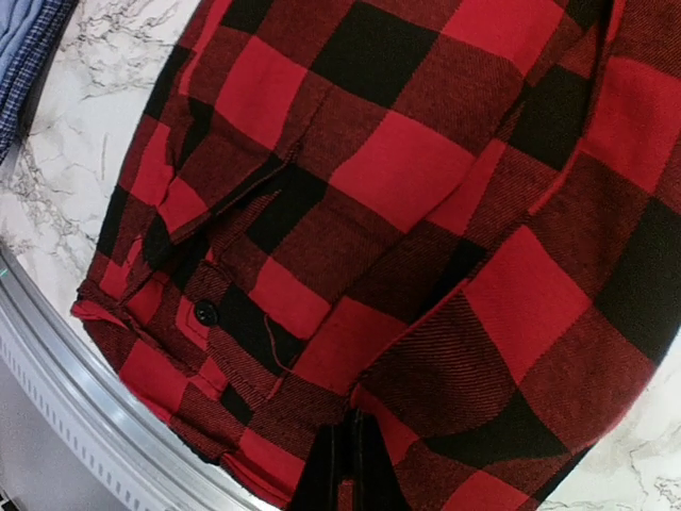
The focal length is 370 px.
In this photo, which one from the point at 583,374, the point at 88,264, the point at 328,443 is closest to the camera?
the point at 328,443

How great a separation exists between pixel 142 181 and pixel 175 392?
109 millimetres

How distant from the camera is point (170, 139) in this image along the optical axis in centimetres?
15.4

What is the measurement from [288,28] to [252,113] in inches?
1.58

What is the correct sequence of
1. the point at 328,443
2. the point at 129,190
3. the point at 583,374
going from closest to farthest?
the point at 328,443 < the point at 583,374 < the point at 129,190

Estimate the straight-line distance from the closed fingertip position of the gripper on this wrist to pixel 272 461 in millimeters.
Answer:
82

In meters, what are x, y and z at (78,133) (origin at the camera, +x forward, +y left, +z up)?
(0.193, 0.167, 0.078)

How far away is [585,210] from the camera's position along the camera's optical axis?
4.19 inches

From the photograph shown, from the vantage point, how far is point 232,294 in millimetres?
144

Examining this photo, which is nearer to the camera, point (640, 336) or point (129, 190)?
point (640, 336)

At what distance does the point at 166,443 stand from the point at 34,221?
190mm

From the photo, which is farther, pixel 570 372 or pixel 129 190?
pixel 129 190

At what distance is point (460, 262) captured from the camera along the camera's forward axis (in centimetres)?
12.3

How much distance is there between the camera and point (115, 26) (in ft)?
0.593

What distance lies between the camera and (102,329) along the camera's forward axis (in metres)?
0.175

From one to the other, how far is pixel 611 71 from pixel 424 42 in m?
0.073

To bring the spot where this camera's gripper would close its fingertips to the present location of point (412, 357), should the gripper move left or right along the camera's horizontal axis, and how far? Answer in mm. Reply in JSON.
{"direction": "right", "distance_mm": 27}

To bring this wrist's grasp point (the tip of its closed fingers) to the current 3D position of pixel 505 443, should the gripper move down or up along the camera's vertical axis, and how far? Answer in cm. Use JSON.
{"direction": "down", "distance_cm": 1.9}

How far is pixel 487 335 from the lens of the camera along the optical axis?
0.115 metres

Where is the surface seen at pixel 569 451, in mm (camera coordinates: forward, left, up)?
(106, -91, -76)

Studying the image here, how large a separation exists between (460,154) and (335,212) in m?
0.050

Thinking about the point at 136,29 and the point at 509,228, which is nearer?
the point at 509,228

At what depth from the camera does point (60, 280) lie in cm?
20.8

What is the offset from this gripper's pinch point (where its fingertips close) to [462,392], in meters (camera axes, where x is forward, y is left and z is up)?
(0.024, -0.045, 0.003)

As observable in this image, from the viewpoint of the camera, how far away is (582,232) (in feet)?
0.349

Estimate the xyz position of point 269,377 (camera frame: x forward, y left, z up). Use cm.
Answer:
(14.1, 2.5, -5.0)

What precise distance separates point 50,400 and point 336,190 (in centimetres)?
30.3
